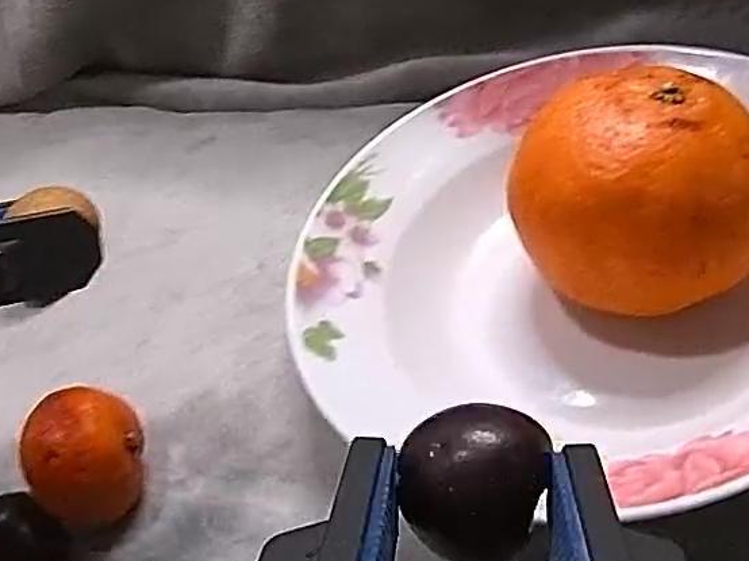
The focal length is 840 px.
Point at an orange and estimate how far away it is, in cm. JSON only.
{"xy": [648, 199], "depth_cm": 19.2}
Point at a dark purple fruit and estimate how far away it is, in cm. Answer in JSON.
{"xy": [475, 461], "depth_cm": 11.5}
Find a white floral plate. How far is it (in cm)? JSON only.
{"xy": [415, 302], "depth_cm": 24.3}
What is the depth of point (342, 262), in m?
0.244
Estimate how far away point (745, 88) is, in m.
0.257
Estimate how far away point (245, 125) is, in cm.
36.5
